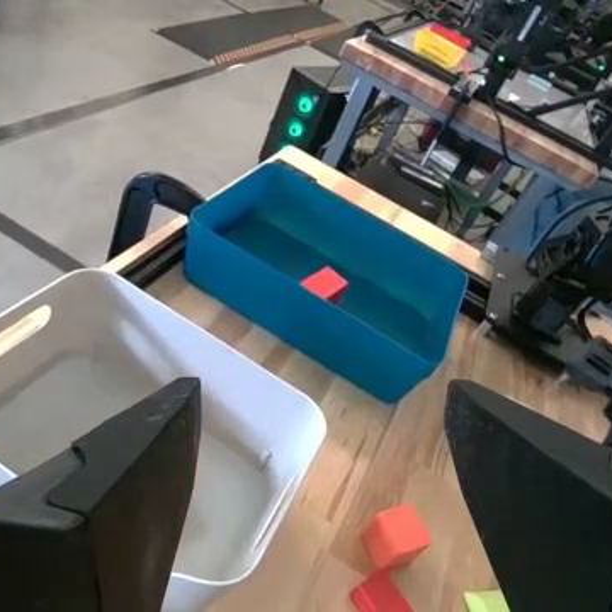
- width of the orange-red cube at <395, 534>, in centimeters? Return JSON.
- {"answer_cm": 4.1}
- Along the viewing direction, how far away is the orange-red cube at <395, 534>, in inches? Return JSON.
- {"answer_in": 14.2}
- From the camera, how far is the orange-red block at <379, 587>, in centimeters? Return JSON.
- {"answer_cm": 35.2}
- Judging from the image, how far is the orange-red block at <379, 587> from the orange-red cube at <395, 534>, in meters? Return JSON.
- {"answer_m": 0.034}
